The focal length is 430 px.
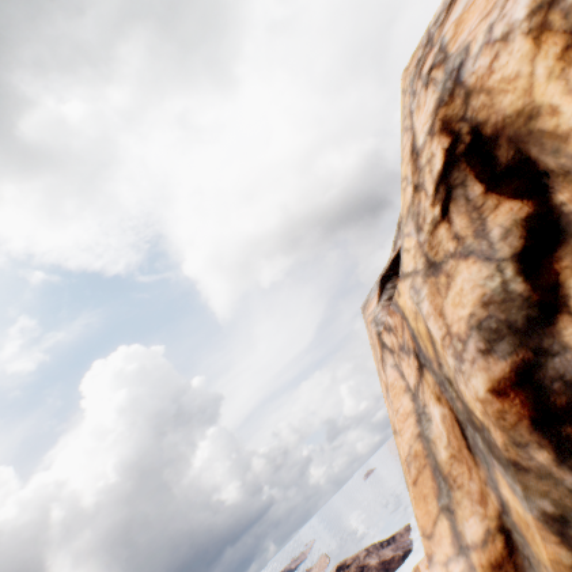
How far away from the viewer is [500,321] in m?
3.89

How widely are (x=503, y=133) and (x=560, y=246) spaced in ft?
4.25

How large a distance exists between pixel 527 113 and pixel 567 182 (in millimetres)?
798

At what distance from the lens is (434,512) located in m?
5.17

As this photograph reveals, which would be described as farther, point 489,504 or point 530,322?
point 489,504

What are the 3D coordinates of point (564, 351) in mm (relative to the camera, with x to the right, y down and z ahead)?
(2216, 495, 3449)

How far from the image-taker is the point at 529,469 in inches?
142

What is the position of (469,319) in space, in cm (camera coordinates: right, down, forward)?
(177, 30, 414)

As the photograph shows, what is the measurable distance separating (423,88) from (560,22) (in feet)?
7.22

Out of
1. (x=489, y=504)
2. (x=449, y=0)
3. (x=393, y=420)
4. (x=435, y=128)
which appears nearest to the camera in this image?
(x=489, y=504)

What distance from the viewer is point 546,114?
145 inches

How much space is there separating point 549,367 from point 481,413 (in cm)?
76

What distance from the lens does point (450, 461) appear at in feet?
16.6

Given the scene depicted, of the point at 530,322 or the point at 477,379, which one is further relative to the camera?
the point at 477,379

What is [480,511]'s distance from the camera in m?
4.53

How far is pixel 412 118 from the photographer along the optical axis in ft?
19.7

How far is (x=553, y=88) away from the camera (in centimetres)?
359

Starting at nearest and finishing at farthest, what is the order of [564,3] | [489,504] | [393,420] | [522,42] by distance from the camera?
1. [564,3]
2. [522,42]
3. [489,504]
4. [393,420]

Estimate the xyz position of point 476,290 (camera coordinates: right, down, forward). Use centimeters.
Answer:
(184, 2, 414)

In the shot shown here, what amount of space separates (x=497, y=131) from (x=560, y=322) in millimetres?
1987

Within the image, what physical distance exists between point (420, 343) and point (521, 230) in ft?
6.17

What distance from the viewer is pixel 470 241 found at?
169 inches
